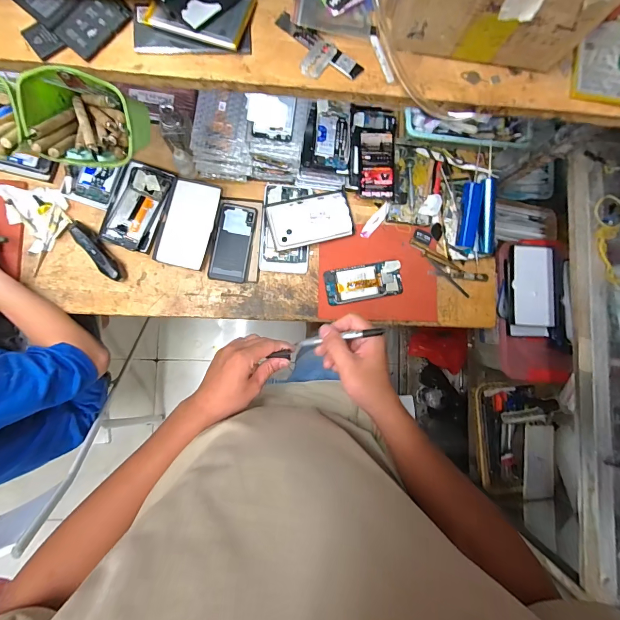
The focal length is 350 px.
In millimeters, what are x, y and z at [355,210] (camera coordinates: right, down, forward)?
(99, -218, 739)

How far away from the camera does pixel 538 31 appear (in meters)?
0.296

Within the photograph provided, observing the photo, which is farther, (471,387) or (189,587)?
(471,387)

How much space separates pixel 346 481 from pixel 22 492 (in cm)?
148.3

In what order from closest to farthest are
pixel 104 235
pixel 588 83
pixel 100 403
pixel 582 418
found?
pixel 588 83 → pixel 582 418 → pixel 104 235 → pixel 100 403

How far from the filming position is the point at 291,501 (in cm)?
29.2

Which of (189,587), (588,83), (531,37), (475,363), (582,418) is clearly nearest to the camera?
(189,587)

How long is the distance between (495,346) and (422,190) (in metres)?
0.404

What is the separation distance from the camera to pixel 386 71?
1.102 ft

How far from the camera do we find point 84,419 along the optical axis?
787 mm

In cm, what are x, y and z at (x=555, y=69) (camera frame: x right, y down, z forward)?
(25.5, -25.1, 34.7)

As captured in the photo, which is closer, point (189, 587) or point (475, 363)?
point (189, 587)

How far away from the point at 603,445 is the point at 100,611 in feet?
2.068

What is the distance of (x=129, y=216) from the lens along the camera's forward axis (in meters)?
0.669

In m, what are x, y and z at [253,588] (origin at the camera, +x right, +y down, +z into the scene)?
(-0.036, 0.174, 0.230)

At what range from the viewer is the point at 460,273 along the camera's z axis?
73.8 cm

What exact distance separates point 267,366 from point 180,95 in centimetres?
59.0

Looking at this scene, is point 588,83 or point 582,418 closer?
point 588,83

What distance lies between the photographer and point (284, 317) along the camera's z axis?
0.709 meters

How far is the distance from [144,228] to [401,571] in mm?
670

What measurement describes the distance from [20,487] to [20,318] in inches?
38.56

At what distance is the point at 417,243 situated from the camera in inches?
28.56

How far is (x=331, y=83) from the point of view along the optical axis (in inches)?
13.05
